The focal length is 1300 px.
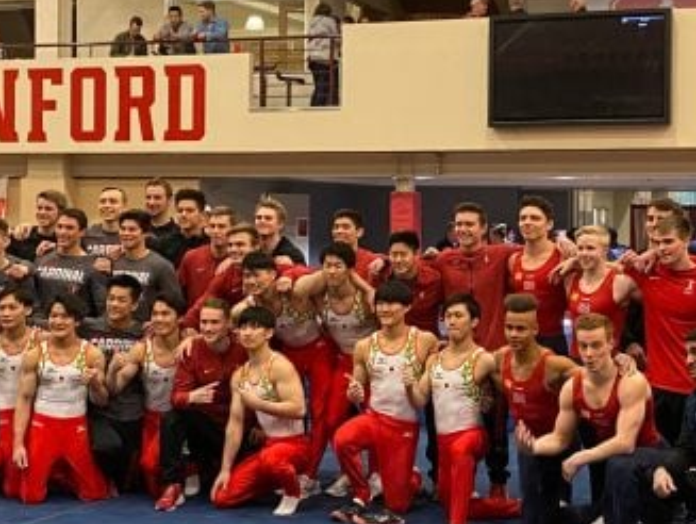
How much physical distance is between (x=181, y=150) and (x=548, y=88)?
4.76 meters

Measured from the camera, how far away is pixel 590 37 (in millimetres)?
14598

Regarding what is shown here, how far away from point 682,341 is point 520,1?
1145 centimetres

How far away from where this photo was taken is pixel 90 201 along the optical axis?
17593 mm

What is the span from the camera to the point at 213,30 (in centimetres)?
1673

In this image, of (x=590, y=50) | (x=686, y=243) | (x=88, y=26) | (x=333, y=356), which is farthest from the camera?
(x=88, y=26)

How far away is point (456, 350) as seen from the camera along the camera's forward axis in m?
7.18

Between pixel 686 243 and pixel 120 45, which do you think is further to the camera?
pixel 120 45

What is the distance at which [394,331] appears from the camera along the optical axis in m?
7.34

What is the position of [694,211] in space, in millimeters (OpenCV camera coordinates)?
(6135, -886, 23396)

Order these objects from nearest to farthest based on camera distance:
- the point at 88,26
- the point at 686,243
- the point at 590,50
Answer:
the point at 686,243
the point at 590,50
the point at 88,26

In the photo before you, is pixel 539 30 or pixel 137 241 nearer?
pixel 137 241

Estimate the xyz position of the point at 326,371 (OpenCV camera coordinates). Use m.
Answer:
(-0.13, 0.68, 8.04)

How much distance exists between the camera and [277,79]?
17008 millimetres

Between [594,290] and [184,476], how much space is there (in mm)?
2663

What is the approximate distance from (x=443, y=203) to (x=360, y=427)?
14.4 meters

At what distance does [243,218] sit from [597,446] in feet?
38.0

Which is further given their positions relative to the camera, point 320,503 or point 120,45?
point 120,45

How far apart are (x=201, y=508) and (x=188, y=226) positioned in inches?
82.8

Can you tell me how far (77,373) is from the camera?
7619 millimetres

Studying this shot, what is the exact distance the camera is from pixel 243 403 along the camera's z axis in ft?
24.4

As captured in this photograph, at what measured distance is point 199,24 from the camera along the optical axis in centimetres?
1717

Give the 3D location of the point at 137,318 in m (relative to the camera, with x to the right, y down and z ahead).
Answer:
(-1.32, 0.35, 8.07)
